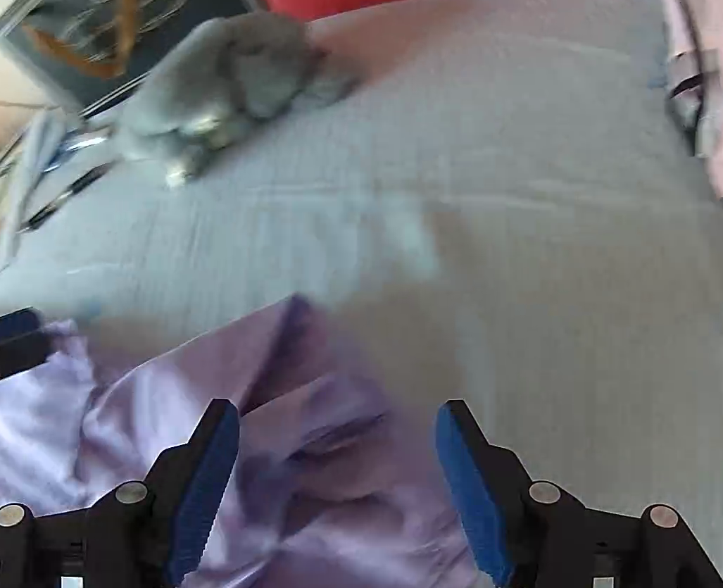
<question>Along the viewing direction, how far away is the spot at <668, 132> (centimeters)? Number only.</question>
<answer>19.2</answer>
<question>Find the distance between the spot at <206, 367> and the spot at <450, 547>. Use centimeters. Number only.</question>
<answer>13.0</answer>
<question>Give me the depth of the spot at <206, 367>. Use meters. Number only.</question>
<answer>0.183</answer>
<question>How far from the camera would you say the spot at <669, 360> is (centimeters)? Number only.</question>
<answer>15.6</answer>
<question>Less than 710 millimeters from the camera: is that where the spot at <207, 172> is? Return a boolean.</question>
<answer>true</answer>
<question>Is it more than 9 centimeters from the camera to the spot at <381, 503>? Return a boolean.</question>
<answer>true</answer>
